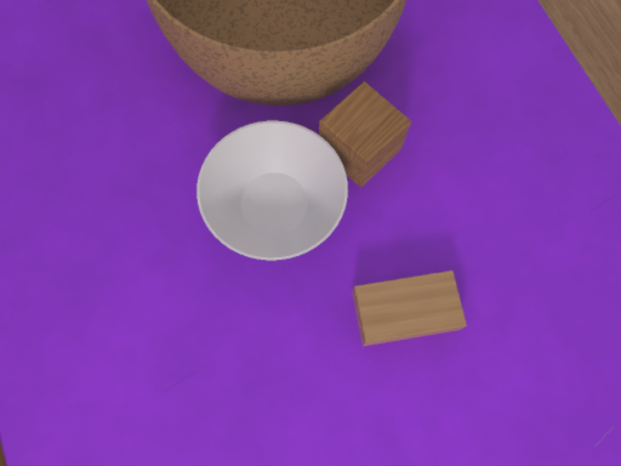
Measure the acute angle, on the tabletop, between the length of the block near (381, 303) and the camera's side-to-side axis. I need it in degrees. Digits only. 10
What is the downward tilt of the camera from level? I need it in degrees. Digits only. 71
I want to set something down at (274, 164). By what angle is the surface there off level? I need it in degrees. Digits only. 47
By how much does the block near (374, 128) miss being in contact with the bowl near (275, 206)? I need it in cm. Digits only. 0.5
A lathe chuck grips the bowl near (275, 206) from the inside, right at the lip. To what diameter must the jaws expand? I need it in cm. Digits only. 10.8
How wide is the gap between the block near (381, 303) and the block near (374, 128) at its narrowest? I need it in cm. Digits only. 8.3
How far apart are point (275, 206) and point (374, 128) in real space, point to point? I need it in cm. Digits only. 9.7
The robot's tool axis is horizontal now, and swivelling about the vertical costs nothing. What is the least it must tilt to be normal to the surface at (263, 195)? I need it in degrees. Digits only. 90
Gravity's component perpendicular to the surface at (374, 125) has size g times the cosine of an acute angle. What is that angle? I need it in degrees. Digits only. 0
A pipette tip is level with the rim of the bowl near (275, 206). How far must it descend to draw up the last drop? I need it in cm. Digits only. 3.1
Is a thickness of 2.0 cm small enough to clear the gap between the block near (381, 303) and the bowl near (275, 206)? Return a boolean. true
